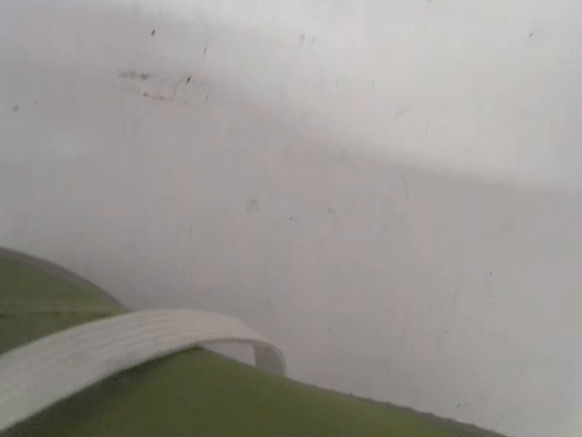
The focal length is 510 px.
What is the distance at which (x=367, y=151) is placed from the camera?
18.2 cm

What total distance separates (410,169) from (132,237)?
0.105 meters

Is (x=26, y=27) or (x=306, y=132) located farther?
(x=26, y=27)

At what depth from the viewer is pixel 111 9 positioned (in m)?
0.209

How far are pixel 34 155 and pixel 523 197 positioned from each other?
18.3cm

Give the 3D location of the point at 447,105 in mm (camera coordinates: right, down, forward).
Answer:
(54, -35, 178)

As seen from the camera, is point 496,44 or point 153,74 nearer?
point 496,44

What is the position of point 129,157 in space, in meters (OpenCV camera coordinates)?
(-0.061, -0.020, 0.200)

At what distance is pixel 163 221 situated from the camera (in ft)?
0.636

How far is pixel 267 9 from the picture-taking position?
0.196 metres

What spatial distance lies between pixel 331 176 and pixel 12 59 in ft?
0.448

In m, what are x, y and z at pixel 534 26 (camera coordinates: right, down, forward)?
(0.082, -0.058, 0.176)

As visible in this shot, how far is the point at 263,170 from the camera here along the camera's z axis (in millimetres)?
188

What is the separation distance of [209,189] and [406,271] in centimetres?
7.7

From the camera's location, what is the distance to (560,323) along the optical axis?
161mm

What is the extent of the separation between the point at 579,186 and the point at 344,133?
80 mm

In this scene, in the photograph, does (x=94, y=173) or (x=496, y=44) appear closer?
(x=496, y=44)

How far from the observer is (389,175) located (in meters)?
0.179

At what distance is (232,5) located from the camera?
199mm

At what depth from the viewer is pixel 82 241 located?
199 millimetres

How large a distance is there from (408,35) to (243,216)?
0.083m
